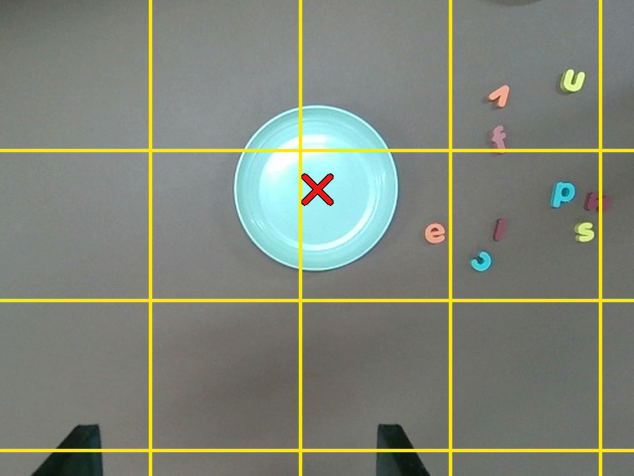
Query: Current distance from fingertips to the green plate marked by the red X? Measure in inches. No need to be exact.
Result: Estimated at 18 inches.
